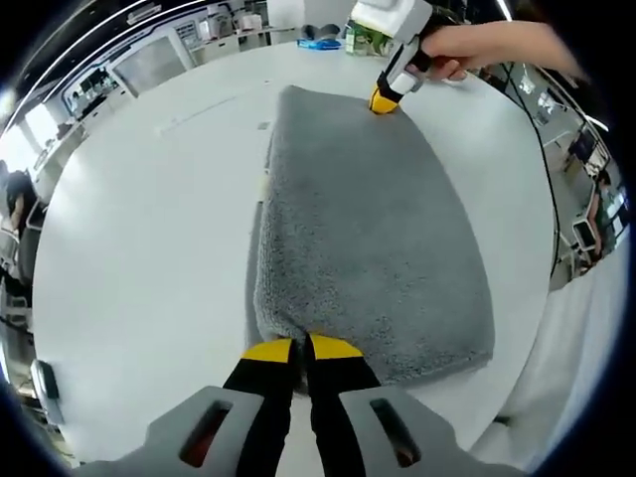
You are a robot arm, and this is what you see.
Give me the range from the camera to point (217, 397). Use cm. It's roughly 5.1 centimeters from the lens.
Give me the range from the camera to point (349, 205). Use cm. It's roughly 15.6 centimeters from the lens.
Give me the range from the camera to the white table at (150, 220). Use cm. It's roughly 17.3 centimeters from the lens.
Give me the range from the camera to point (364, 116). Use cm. It's roughly 21.3 centimeters from the lens.
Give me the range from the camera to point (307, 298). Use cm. It's roughly 12.2 centimeters from the lens.
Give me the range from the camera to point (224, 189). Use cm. It's roughly 18.7 centimeters from the lens.
